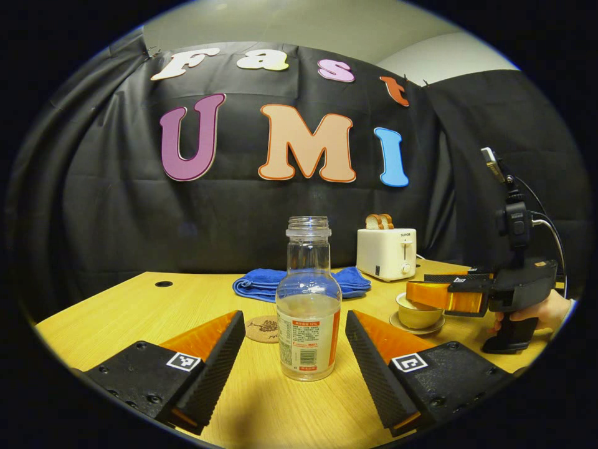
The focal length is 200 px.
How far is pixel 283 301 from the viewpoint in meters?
0.160

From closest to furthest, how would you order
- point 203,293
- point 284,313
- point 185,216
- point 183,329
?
point 284,313 < point 183,329 < point 203,293 < point 185,216

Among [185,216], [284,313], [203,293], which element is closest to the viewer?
[284,313]

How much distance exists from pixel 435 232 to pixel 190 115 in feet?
3.618

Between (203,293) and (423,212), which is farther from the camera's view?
(423,212)

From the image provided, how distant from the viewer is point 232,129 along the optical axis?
57.7 cm

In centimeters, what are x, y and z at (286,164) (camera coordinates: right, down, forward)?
(-3.8, -21.5, 60.9)

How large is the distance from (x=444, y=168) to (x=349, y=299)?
32.62 inches

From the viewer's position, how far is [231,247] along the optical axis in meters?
0.591

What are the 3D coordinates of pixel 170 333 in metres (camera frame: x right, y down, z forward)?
(-0.200, 0.192, 0.219)

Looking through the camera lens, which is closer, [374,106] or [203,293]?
[203,293]

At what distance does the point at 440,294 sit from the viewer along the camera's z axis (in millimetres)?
191

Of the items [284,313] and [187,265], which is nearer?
[284,313]

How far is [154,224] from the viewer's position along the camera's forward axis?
54.2 centimetres

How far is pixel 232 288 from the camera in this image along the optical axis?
1.530ft

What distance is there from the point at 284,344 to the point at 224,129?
2.249 ft

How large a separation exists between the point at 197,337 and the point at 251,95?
2.633ft

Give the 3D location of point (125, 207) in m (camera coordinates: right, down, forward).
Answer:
(-0.612, -0.072, 0.507)

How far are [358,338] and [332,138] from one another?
68.9cm

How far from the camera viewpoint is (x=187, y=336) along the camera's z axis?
9.2cm

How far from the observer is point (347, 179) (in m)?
0.655

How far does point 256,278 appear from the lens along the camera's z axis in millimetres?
473

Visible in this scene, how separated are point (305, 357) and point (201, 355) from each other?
0.375 ft
